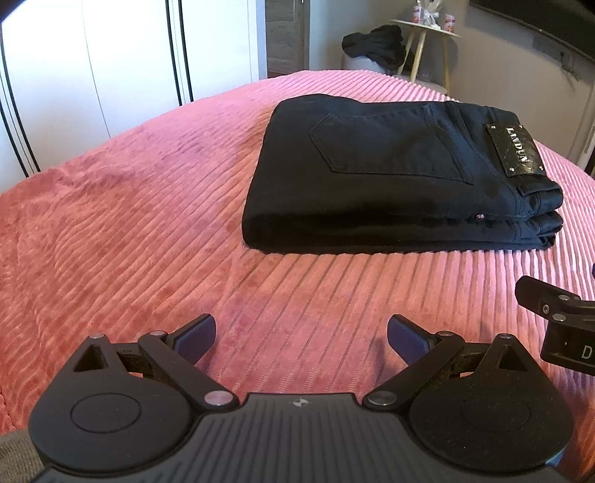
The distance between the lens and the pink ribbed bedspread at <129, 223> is 23 cm.
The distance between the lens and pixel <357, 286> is 18 cm.
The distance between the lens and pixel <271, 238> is 20 cm.
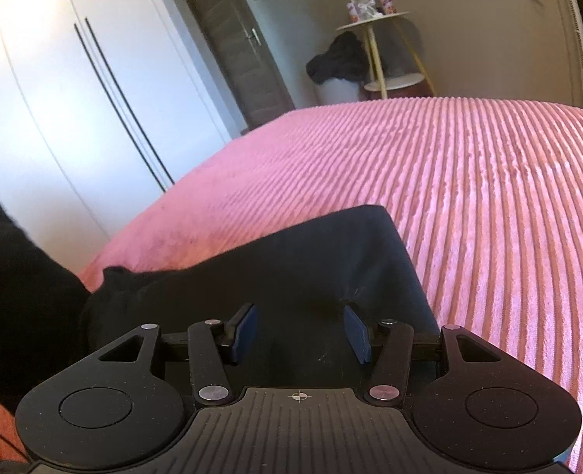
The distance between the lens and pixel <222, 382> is 6 cm.
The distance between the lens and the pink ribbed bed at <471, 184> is 24 cm.
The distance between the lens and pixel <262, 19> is 212 cm.
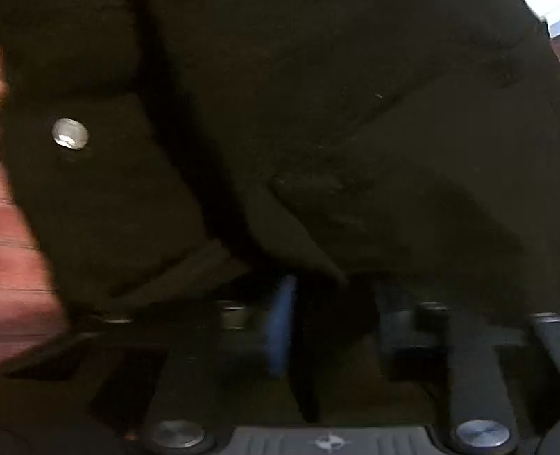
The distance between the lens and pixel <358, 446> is 6 cm.
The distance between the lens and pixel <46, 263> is 13 cm.
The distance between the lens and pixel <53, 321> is 13 cm.
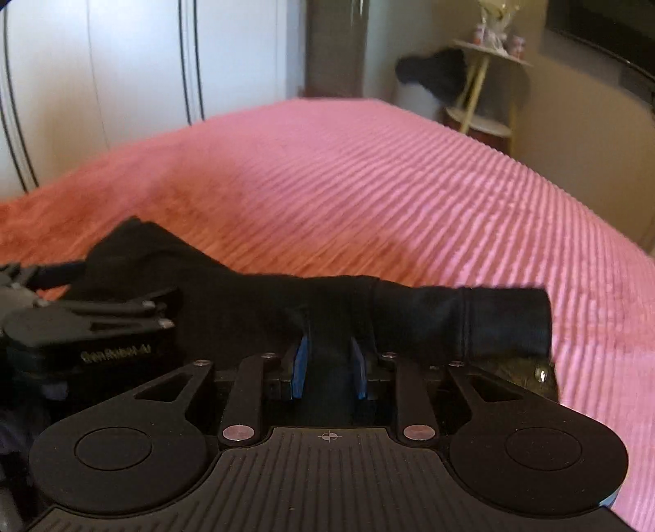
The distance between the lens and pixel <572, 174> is 125 cm.
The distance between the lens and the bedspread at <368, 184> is 34 cm.
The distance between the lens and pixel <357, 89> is 234 cm.
